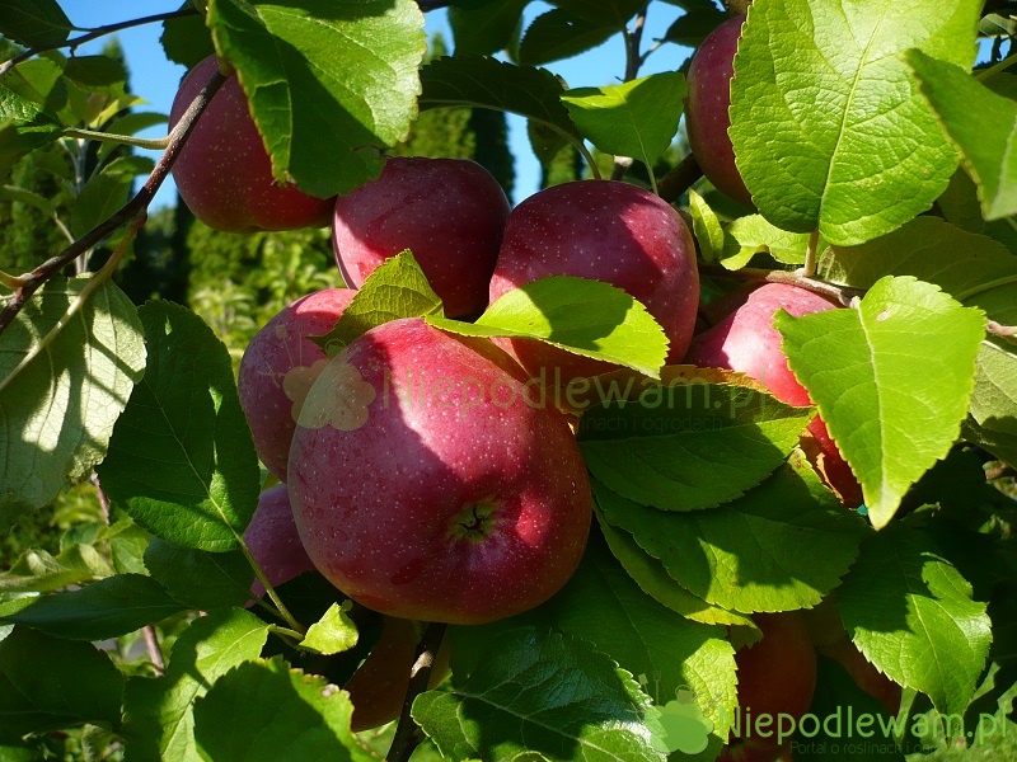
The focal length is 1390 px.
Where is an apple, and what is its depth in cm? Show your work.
Position in the image: (435, 478)
Opposite edges: (326, 366), (549, 594)
Apparent size = sqrt((549 - 326)**2 + (594 - 366)**2) = 319 px
Real size ~ 8.5 cm
Distance from the camera = focal length * real size / apparent size = 1390 * 8.5 / 319 = 37.0 cm
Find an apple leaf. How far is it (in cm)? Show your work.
Position in the image: (751, 542)
Opposite edges: (609, 522), (856, 545)
Apparent size = sqrt((856 - 609)**2 + (545 - 522)**2) = 248 px
Real size ~ 6.8 cm
Distance from the camera = focal length * real size / apparent size = 1390 * 6.8 / 248 = 38.1 cm
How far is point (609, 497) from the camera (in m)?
0.39
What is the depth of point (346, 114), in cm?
31.9
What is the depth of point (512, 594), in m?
0.37
